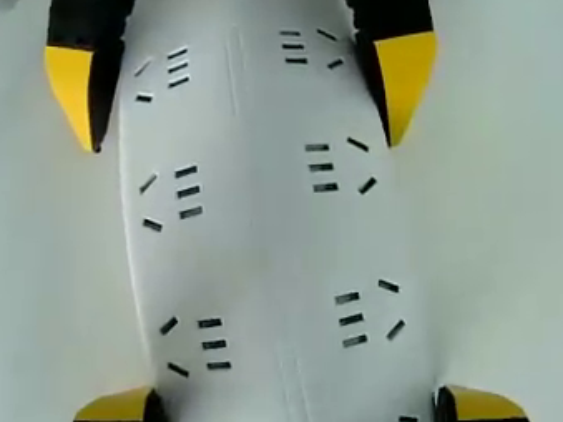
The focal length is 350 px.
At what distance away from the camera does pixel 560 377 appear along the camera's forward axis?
11.4 centimetres

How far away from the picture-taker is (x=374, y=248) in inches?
4.14

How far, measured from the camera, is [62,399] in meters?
0.114

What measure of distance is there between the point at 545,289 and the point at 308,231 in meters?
0.116

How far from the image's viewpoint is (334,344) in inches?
3.70

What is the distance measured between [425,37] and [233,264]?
0.313 feet

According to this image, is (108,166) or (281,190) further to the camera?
(108,166)

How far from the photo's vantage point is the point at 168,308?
10.0 cm

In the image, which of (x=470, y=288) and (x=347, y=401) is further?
(x=470, y=288)

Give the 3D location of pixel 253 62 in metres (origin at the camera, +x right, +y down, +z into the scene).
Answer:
(-0.010, -0.050, 0.112)

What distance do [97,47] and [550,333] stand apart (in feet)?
0.710

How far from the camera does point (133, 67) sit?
0.395ft

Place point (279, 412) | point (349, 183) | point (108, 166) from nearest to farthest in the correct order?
point (279, 412), point (349, 183), point (108, 166)

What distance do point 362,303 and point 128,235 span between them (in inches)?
3.05

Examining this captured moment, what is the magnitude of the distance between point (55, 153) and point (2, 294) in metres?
0.070

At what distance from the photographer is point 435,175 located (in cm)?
13.2

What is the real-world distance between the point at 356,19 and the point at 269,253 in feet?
0.272

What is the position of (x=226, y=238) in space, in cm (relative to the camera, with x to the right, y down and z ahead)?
(-1.6, 0.8, 10.0)

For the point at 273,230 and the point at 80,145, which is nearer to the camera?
the point at 273,230

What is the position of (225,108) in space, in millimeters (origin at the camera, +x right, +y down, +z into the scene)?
(-18, -33, 108)

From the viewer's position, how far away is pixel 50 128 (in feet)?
0.448

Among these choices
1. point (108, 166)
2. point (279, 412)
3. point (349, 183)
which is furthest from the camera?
point (108, 166)

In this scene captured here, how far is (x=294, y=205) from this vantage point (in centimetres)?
10.2
